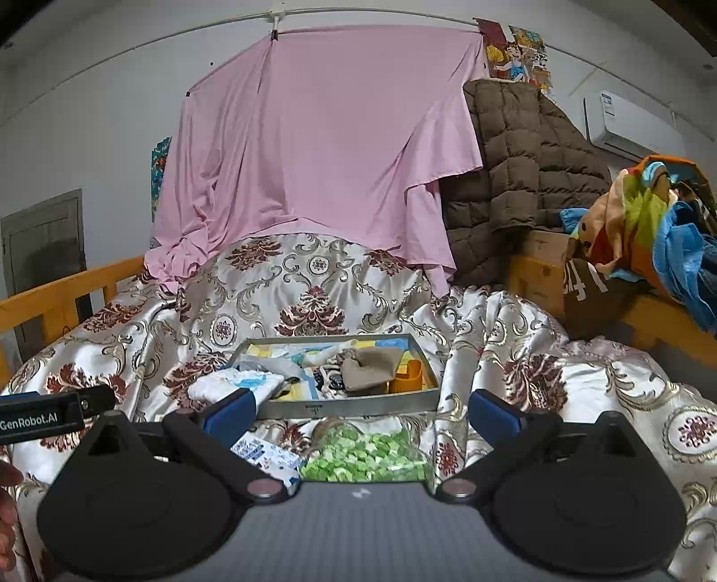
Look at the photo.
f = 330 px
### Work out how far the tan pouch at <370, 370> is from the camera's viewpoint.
19.5 inches

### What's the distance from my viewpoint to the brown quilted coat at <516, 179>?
27.1 inches

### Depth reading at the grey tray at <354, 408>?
17.4 inches

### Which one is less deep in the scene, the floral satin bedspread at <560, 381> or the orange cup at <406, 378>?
the floral satin bedspread

